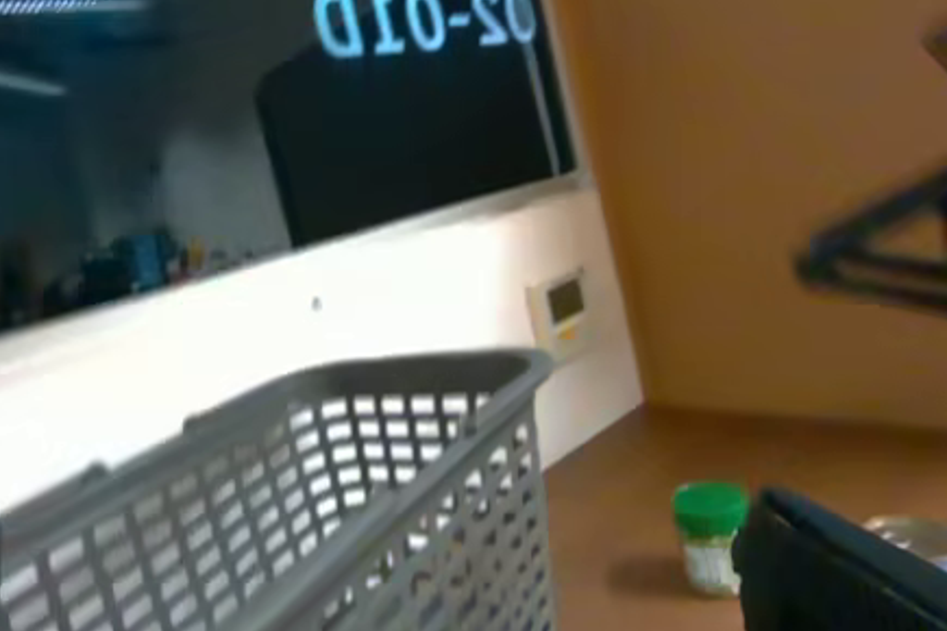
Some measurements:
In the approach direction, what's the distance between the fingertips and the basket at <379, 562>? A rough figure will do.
around 189 millimeters

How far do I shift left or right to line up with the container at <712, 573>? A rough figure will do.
42 millimeters right

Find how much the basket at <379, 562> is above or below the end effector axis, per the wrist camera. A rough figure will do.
215 millimeters down

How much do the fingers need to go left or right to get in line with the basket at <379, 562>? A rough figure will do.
7 millimeters left

